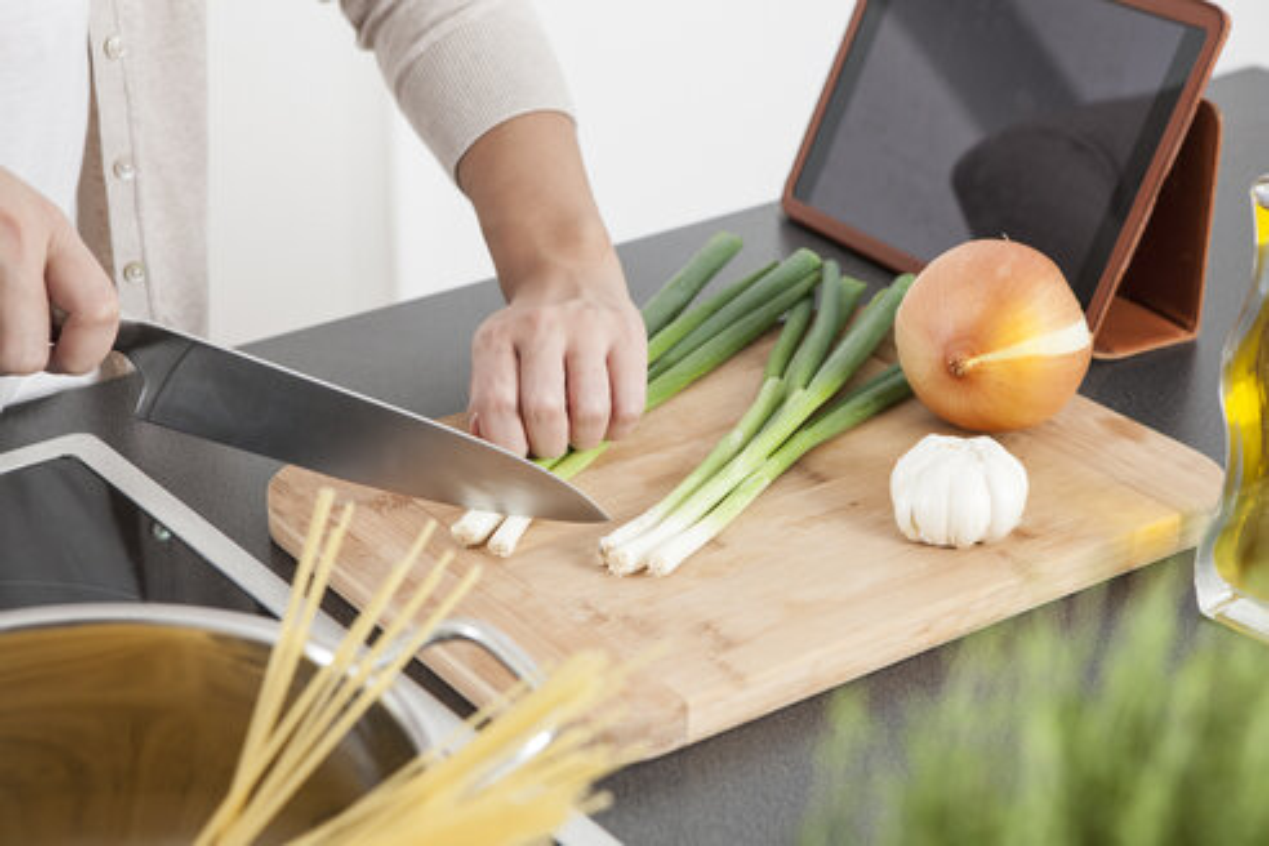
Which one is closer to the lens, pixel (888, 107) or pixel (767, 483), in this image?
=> pixel (767, 483)
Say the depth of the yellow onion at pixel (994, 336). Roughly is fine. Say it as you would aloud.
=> one thousand one hundred ten millimetres
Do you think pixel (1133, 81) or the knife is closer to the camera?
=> the knife
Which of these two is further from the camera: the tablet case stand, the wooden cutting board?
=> the tablet case stand
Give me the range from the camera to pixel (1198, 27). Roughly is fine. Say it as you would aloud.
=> one thousand two hundred seventeen millimetres
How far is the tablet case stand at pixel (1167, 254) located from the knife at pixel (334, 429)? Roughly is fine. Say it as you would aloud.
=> four hundred sixty millimetres
